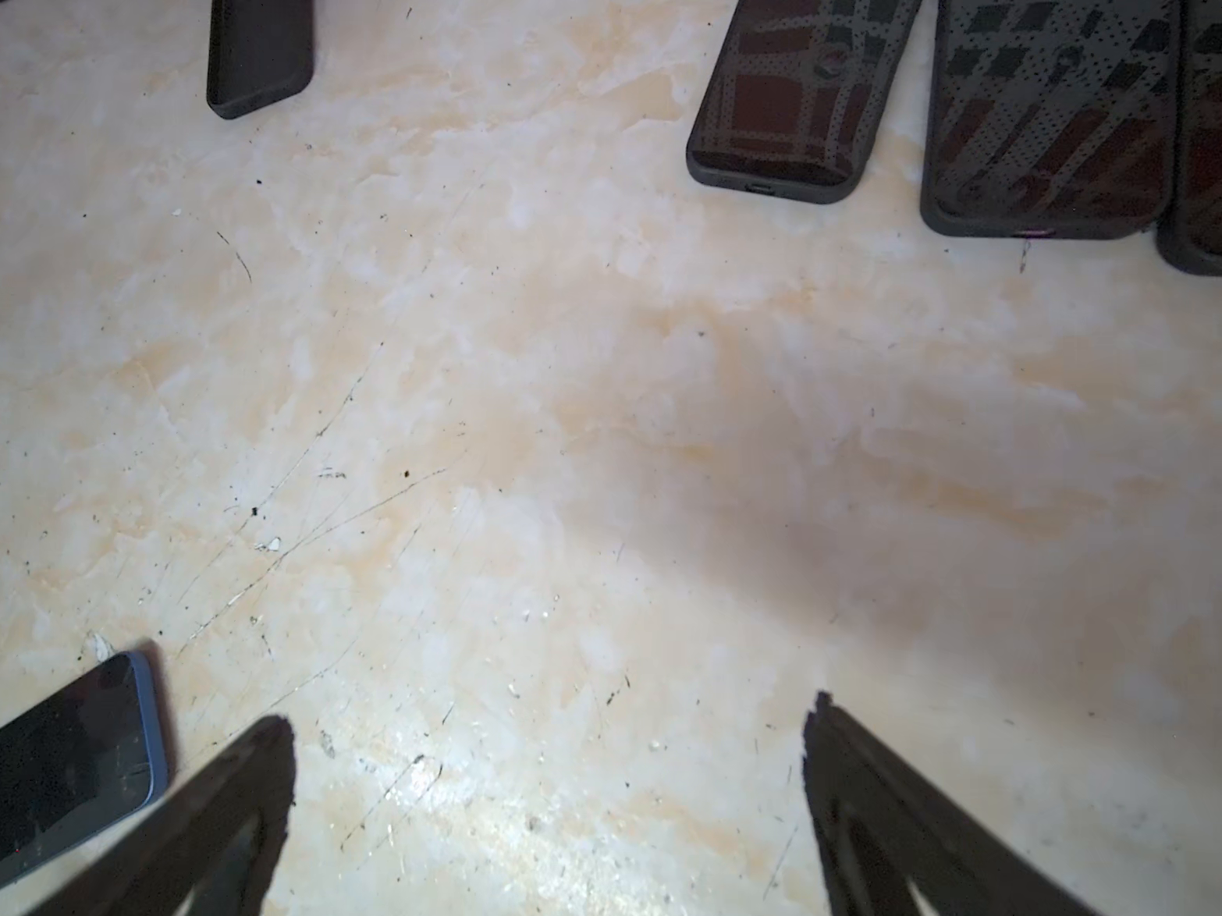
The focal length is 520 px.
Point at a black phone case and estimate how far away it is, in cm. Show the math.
Location: (858, 37)
Edge pixels: (717, 60), (881, 115)
Apparent size = sqrt((881 - 717)^2 + (115 - 60)^2) = 173 px
True size ≈ 7.4 cm
Distance from the camera = focal length * true size / apparent size = 520 * 7.4 / 173 = 22.2 cm
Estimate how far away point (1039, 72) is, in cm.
20.1
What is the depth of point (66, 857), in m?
0.262
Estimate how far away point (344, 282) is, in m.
0.286
